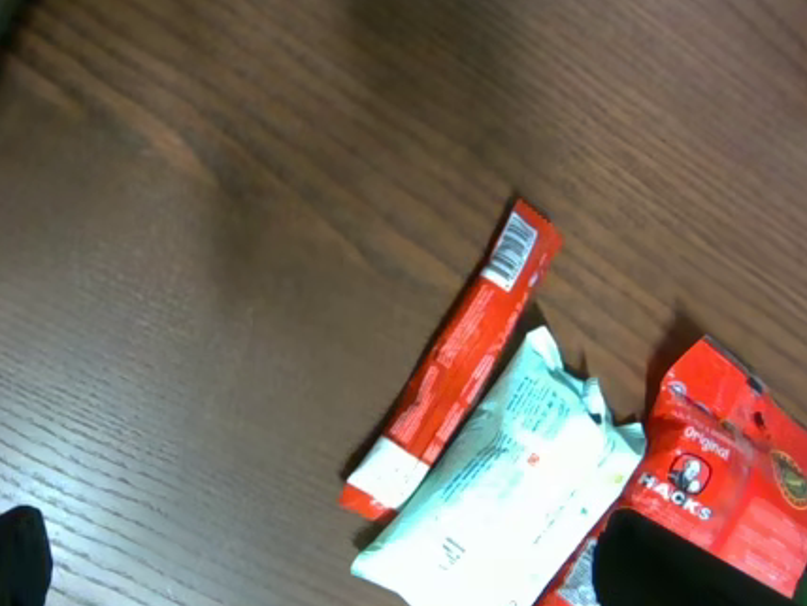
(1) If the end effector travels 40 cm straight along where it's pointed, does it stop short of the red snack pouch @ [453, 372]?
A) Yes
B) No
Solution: B
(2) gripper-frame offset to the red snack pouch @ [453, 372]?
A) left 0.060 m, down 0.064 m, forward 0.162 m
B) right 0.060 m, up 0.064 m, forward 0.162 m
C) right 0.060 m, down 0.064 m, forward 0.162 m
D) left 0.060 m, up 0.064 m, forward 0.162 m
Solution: C
